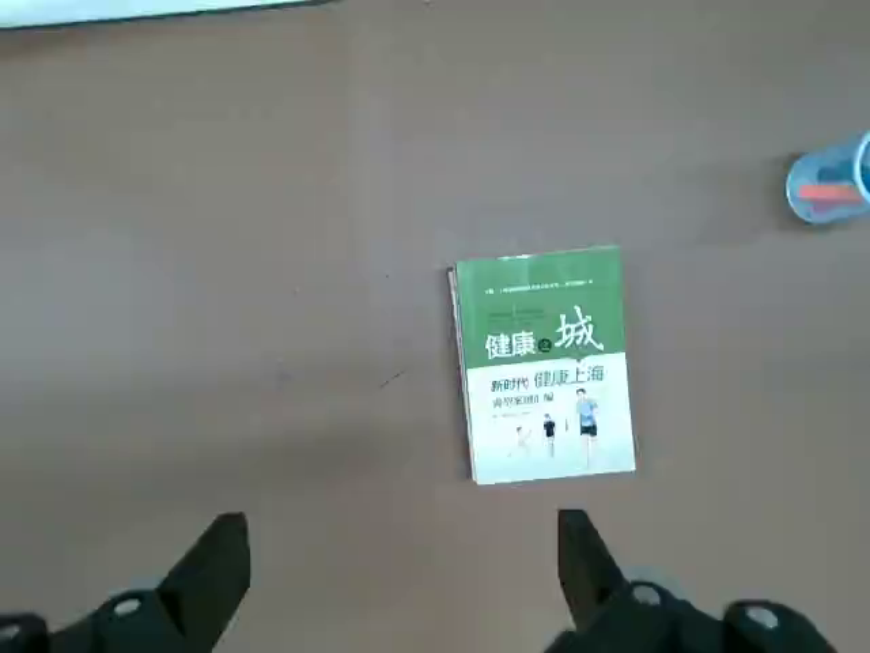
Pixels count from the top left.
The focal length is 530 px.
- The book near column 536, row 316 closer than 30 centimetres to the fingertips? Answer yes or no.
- No.
